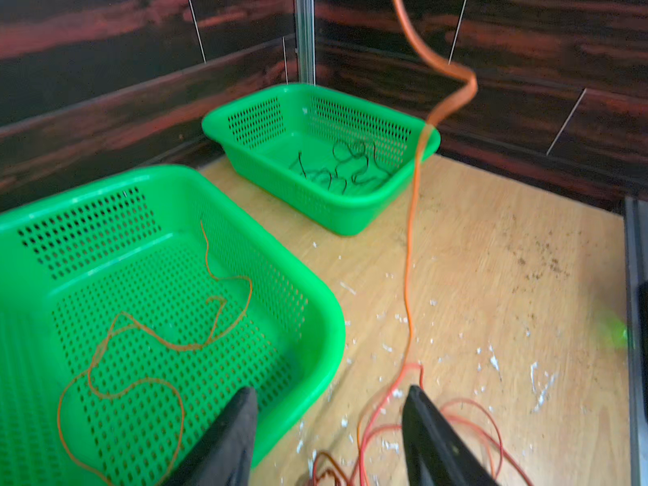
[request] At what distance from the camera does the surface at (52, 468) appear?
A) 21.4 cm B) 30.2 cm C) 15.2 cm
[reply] A)
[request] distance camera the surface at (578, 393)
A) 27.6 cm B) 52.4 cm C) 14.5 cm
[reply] A)
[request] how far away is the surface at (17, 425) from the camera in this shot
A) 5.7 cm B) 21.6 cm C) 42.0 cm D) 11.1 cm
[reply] B)
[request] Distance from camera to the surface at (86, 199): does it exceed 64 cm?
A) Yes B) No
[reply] B)
